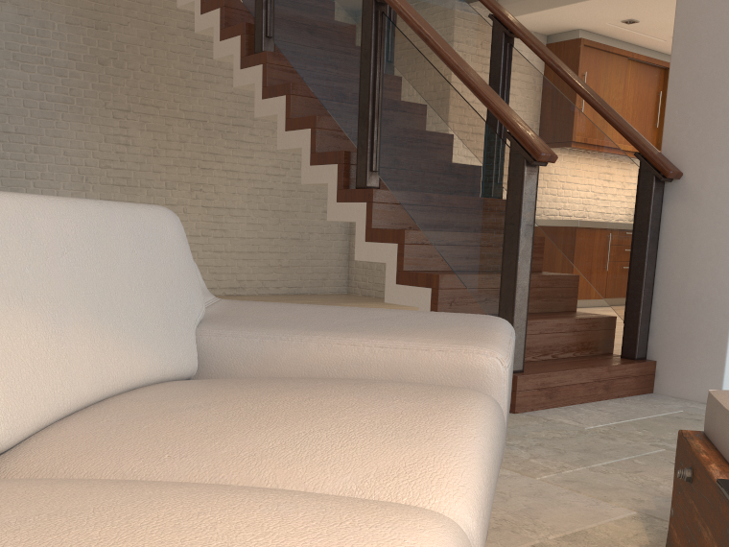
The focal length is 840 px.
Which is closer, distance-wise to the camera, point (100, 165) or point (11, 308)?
point (11, 308)

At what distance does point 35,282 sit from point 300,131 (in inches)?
133

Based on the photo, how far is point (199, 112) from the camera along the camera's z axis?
848 cm

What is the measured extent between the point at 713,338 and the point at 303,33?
8.62ft

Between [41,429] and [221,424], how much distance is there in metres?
0.29

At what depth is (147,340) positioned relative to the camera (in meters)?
1.64

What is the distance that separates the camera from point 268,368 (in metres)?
1.84

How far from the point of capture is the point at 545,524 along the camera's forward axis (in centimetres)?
206

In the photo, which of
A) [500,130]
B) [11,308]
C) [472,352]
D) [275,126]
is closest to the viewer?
[11,308]

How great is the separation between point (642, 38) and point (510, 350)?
26.8 feet

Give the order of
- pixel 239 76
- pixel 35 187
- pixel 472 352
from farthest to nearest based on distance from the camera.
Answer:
pixel 35 187 > pixel 239 76 > pixel 472 352

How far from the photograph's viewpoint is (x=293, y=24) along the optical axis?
4.77 m

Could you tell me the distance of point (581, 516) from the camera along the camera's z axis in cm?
213

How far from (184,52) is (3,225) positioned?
741 cm

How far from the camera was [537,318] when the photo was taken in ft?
12.9

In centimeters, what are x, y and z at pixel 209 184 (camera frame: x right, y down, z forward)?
(-155, -87, 858)

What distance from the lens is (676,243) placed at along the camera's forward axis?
3956 millimetres

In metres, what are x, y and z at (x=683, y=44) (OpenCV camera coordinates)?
(1.45, -1.03, 3.97)

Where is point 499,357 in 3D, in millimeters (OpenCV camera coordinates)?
(285, 177, 1759)

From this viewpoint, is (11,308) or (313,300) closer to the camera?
(11,308)

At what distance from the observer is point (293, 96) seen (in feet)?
15.5

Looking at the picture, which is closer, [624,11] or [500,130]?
[500,130]

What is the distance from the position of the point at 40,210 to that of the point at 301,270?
25.9 feet
